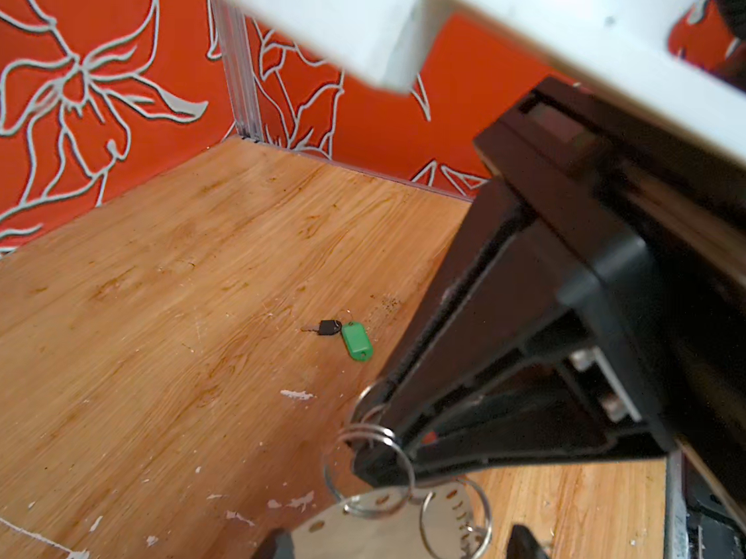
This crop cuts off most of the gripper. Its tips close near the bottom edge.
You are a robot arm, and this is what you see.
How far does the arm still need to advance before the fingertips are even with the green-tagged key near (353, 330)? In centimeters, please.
32.1 centimeters
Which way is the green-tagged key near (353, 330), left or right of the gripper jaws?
left
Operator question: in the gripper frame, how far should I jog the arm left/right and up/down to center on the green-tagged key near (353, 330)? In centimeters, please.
4.0 centimeters left / 14.1 centimeters down
